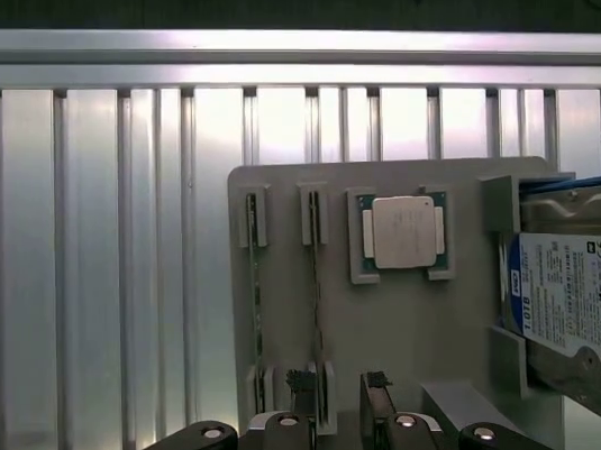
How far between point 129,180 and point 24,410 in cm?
15.8

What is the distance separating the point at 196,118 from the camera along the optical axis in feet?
0.938

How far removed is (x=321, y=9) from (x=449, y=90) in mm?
979

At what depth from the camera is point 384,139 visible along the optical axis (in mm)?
285

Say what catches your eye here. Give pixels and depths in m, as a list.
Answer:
- ram (316,295): 0.272 m
- blue-and-white label (588,305): 0.190 m
- grey plastic holder tray (408,339): 0.277 m
- square silver-lidded processor chip (407,230): 0.263 m
- ribbed aluminium desk (94,284): 0.283 m

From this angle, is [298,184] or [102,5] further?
[102,5]

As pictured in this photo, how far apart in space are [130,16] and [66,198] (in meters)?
1.026

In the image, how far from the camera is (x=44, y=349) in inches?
11.09

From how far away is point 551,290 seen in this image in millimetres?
218

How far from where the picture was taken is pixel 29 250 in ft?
0.925

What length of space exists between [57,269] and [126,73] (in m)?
0.132

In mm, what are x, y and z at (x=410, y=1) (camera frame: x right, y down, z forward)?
(293, -595, 1153)

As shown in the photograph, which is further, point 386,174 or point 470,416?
point 386,174

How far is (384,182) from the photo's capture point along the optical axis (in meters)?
0.278

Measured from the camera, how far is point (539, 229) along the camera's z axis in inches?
8.87

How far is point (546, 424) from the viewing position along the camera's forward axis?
0.926ft

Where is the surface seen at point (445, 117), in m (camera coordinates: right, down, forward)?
(0.095, -0.071, 0.286)

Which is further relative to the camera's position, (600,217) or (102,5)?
(102,5)
